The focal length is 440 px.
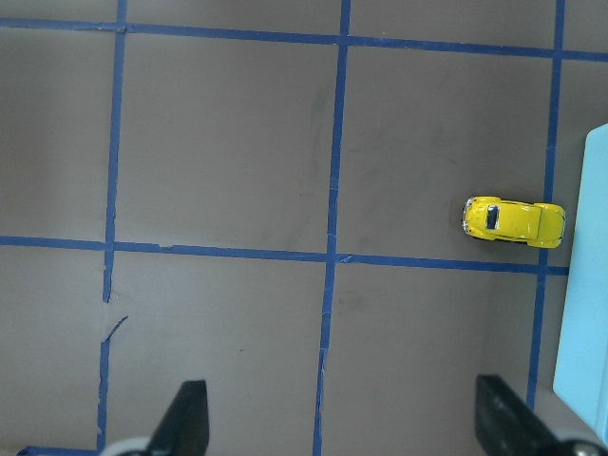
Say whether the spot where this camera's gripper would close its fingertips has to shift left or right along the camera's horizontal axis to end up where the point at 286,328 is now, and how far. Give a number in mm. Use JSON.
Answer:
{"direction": "left", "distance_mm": 37}

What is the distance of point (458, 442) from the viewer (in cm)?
50.4

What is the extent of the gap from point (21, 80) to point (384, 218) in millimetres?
428

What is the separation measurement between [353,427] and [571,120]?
16.70 inches

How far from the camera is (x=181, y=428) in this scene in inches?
4.57

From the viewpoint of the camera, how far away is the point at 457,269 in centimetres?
49.4

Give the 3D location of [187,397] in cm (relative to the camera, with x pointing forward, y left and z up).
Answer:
(13.1, 3.6, -5.1)

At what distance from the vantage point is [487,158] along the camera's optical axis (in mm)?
489

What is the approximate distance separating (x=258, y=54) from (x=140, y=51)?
5.10 inches

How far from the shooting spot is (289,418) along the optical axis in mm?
500

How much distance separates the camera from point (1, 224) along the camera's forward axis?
48.6 cm

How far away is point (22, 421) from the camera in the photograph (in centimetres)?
49.6

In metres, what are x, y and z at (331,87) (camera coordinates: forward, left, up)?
(0.482, -0.023, 0.151)

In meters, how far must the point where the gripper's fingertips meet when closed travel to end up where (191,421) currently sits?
0.06

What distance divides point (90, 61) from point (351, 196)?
0.32 meters

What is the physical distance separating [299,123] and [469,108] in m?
0.19

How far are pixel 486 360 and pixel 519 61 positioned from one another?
337mm

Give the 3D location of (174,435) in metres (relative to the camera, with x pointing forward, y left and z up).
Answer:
(0.111, 0.034, -0.054)

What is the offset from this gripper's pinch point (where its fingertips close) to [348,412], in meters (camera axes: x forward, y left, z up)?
(0.341, -0.033, -0.154)

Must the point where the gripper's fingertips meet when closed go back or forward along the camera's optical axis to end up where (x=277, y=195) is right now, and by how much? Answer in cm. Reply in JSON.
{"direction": "forward", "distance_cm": 32.8}

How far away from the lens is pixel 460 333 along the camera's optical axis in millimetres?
498

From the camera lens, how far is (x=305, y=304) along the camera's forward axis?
494 millimetres
